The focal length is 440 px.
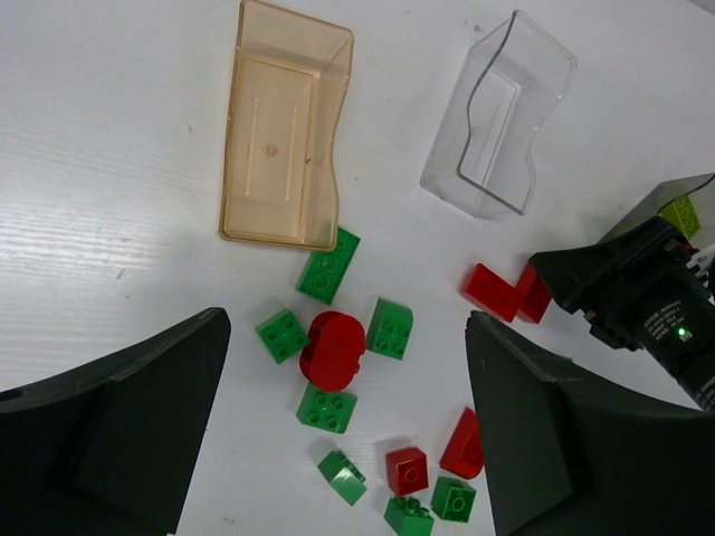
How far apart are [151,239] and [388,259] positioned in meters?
0.196

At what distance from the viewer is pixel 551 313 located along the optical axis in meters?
0.477

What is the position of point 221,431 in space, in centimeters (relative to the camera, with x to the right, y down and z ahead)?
(-10.8, 12.6, 34.6)

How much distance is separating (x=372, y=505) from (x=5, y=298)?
33.5 cm

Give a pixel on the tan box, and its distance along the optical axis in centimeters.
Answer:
(279,140), 35.8 centimeters

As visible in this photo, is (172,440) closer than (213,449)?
Yes

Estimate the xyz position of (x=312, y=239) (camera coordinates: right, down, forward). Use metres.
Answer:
(-0.037, -0.027, 0.363)

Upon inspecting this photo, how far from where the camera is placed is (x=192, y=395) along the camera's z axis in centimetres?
12.1

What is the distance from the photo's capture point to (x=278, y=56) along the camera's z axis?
13.98 inches

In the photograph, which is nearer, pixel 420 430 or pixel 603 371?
pixel 420 430

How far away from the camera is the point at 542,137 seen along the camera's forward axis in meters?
0.467

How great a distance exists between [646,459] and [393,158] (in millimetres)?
369

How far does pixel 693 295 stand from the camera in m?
0.327

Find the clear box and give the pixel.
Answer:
(497, 117)

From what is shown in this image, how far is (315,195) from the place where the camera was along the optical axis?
1.216 ft

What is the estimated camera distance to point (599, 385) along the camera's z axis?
8.2 cm

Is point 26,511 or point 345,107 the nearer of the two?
point 26,511

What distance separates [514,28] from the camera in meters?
0.396

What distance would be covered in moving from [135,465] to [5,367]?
274 millimetres
